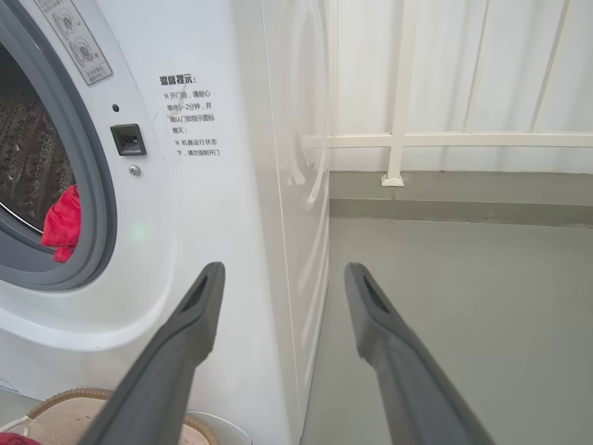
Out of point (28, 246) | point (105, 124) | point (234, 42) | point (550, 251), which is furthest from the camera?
point (550, 251)

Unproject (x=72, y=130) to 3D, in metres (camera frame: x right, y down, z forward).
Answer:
(-0.166, -0.069, 0.214)

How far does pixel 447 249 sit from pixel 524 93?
53.4cm

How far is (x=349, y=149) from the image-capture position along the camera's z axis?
113.5cm

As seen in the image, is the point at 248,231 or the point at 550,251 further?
the point at 550,251

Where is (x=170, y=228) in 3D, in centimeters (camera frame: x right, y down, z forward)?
(-10.0, 0.5, 23.3)

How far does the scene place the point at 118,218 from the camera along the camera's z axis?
25.0 centimetres

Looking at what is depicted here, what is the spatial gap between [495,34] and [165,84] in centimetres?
107.5

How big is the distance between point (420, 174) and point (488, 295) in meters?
0.578

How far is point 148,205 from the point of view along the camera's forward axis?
235 mm

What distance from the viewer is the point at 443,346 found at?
0.586 metres

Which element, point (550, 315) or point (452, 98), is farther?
point (452, 98)

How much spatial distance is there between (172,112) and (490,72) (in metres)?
1.079

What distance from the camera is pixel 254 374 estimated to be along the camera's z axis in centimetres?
29.1

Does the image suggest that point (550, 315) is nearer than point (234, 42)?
No

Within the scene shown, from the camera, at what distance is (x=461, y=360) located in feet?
1.827

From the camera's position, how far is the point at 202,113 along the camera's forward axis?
0.576 feet

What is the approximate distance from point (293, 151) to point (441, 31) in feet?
3.008

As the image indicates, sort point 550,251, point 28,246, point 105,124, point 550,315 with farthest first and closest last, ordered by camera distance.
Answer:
point 550,251
point 550,315
point 28,246
point 105,124

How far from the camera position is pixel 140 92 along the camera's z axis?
0.175 metres

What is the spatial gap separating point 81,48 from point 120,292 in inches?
8.56

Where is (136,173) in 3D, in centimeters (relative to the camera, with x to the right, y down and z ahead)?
(-12.0, -3.7, 22.1)

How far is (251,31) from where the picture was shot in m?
0.174
